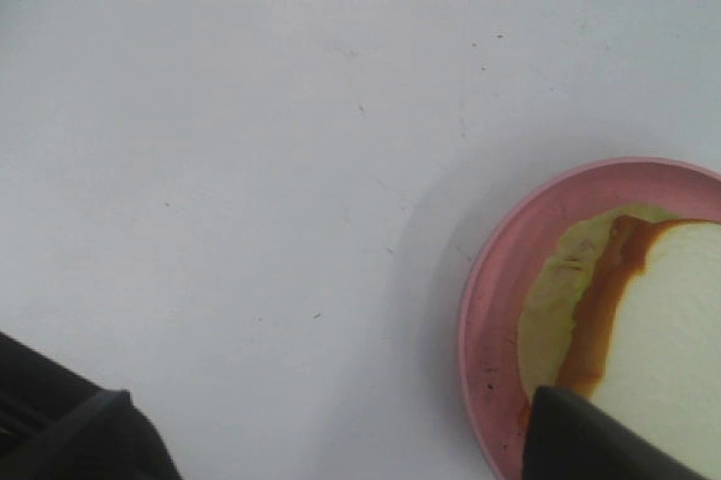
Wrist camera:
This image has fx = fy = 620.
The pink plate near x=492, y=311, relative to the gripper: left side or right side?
For the pink plate near x=492, y=311, it's right.
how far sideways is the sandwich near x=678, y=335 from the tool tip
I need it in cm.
About 16.9 centimeters to the right.
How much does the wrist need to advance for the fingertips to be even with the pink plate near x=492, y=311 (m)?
About 0.206 meters.
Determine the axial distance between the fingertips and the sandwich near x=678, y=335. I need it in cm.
16.2 centimeters in the pointing direction.
